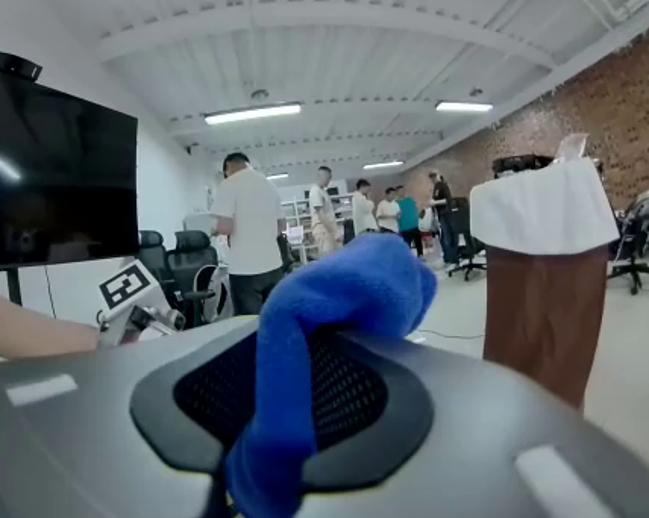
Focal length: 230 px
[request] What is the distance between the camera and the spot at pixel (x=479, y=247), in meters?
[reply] 2.999
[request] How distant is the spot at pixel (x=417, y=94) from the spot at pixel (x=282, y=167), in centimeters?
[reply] 300.8
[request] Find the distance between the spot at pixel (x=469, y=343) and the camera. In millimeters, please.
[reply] 1755
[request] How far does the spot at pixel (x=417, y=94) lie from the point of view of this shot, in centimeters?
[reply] 312.5
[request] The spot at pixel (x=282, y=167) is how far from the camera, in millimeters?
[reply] 4555
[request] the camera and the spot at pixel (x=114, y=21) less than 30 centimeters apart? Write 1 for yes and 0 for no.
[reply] 0
